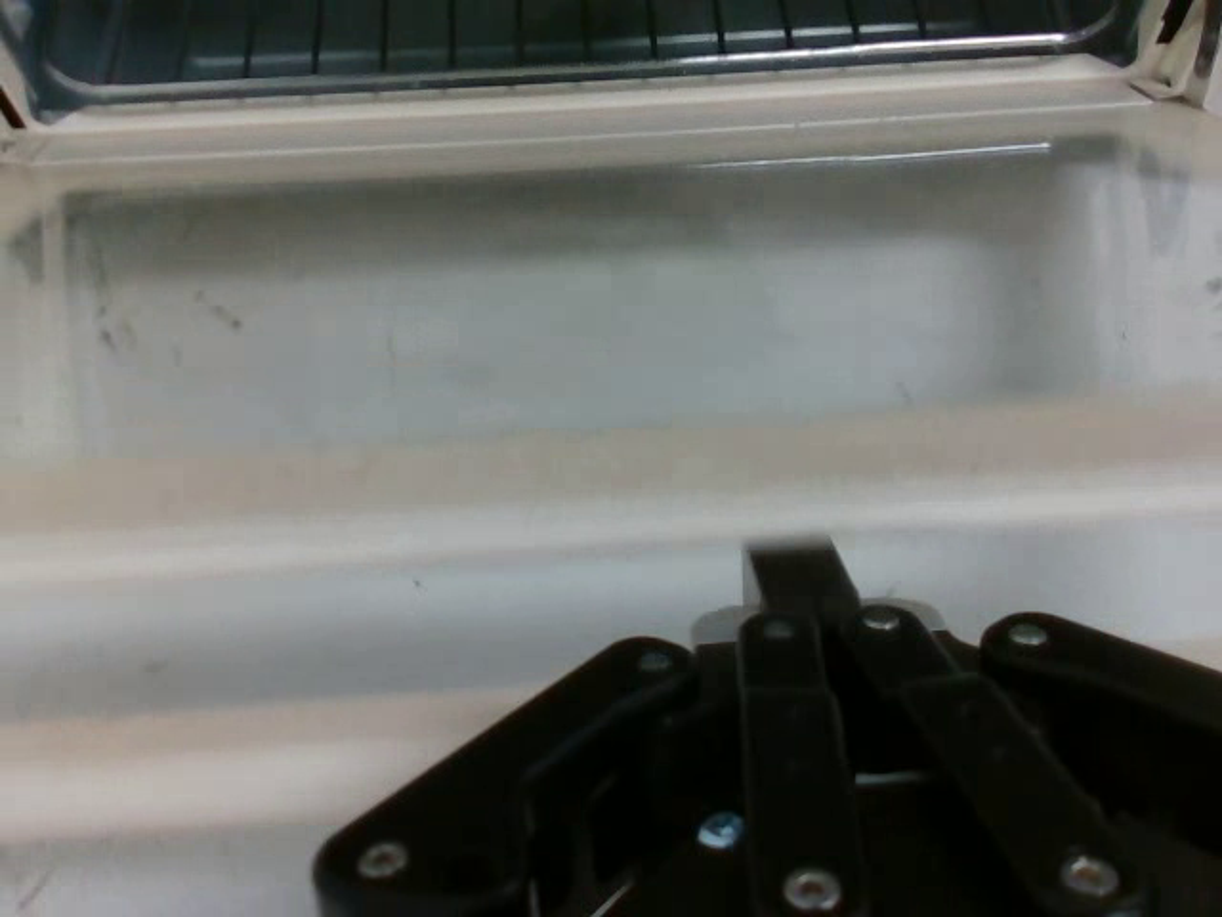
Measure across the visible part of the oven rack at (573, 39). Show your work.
True size: about 38.0 cm
Opposite edges: (23, 59), (1127, 59)
Size in the image = 1127 - 23 = 1104 px
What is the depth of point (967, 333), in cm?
40.7
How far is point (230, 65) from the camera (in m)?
0.46
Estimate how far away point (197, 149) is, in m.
0.41
